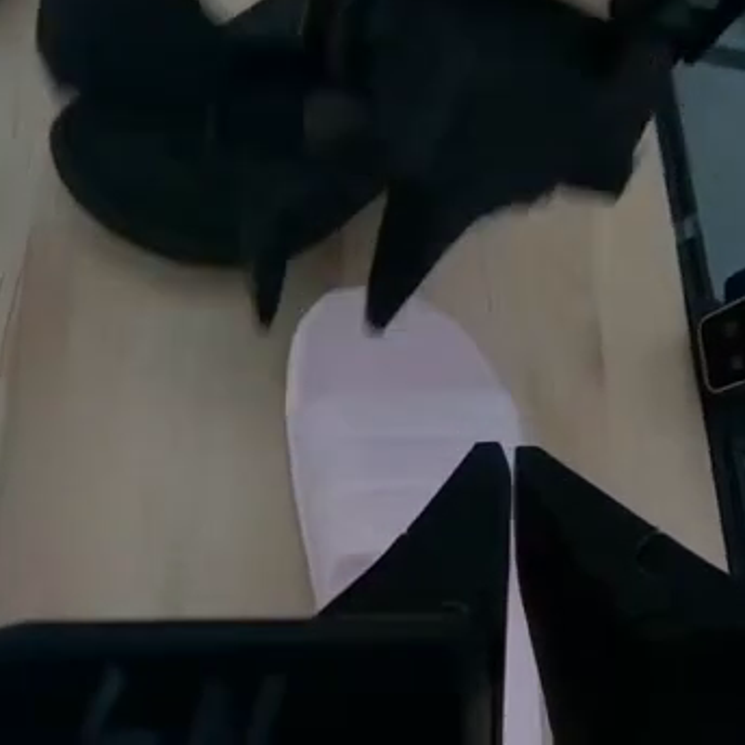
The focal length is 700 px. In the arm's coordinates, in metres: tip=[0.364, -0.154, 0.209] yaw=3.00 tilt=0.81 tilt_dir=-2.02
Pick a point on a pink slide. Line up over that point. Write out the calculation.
Pink slide: at (395, 390)
Going straight down, the gripper lands at: (323, 601)
Error right in the picture ≈ 0.027 m
Error up in the picture ≈ 0.095 m
Picture right, in the arm's axes = (cos(yaw), sin(yaw)) = (cos(3.00), sin(3.00)) = (-0.990, 0.141)
Picture up, in the arm's axes = (-sin(yaw), cos(yaw)) = (-0.141, -0.990)
Move = error right × picture right + error up × picture up = 0.027 × (-0.990, 0.141) + 0.095 × (-0.141, -0.990) = (-0.040, -0.090) m
Target = tip + move = (0.364, -0.154) + (-0.040, -0.090) = (0.324, -0.244) m
Length of the move = √((-0.040)² + (-0.090)²) = 0.098 m
Lined up already (within 0.02 m)? 0.098 ≥ 0.02, so no
